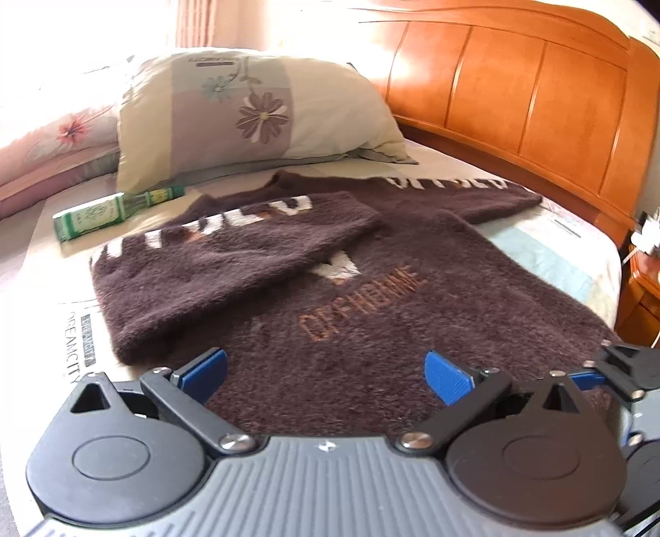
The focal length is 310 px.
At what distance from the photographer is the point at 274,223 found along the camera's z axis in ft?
1.22

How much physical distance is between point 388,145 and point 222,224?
0.49m

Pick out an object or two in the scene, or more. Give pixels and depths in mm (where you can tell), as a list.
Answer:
- green bottle (111,211): 388 mm
- floral pillow (256,112): 509 mm
- wooden headboard (536,95): 572 mm
- fuzzy dark brown sweater (371,314): 276 mm
- nightstand (639,289)

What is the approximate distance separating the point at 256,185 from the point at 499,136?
2.230ft

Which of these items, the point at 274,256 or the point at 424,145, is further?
the point at 424,145

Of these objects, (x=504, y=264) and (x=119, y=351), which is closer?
(x=119, y=351)

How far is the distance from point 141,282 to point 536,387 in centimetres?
31.7

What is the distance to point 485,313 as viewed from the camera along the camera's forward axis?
28.7 centimetres

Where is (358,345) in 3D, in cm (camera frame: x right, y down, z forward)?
(2.5, 5.7, 24.6)

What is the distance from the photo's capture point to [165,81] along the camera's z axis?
0.43m

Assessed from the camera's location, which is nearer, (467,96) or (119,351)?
(119,351)

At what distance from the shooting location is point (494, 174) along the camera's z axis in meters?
0.75

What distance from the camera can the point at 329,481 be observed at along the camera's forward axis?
0.05 meters

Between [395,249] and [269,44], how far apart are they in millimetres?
2045

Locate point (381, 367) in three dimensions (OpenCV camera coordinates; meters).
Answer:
(0.042, 0.072, 0.230)

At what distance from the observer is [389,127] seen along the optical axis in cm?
66.4

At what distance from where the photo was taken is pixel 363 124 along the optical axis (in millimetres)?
627

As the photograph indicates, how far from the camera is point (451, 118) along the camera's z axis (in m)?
0.81
